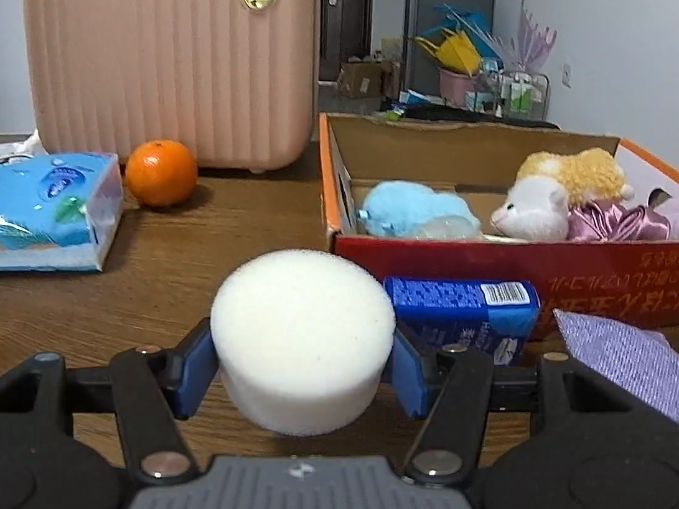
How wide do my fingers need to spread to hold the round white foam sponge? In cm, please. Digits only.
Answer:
5.0
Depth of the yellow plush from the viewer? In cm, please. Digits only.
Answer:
33.1
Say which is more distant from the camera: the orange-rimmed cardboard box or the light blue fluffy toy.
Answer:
light blue fluffy toy
